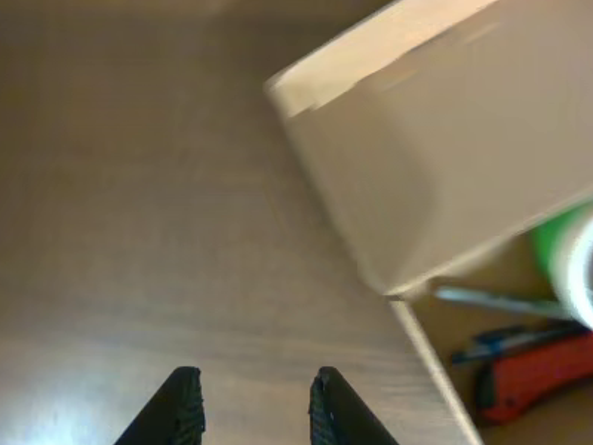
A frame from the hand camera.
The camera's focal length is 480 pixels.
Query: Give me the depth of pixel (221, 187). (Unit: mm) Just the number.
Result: 368
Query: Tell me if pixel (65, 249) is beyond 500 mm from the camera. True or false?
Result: False
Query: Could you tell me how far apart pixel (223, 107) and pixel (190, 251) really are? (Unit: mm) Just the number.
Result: 114
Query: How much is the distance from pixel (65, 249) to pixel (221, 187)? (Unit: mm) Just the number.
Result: 143
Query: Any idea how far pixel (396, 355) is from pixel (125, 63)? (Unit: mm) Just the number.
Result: 306
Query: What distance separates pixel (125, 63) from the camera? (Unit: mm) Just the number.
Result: 369
